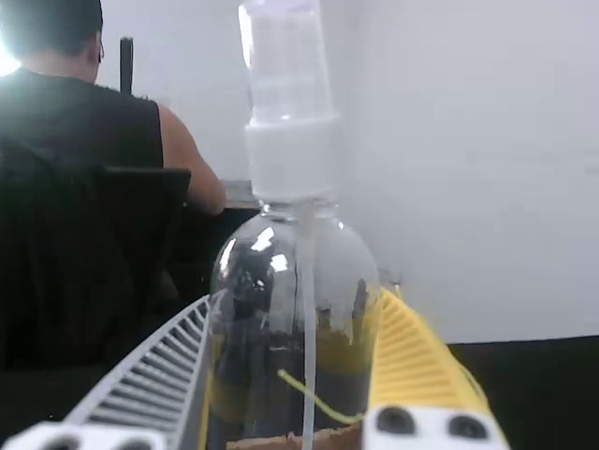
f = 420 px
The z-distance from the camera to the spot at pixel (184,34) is 1839 mm.
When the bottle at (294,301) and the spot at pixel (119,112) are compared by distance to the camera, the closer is the bottle at (294,301).
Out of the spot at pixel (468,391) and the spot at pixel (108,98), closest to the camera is the spot at pixel (468,391).
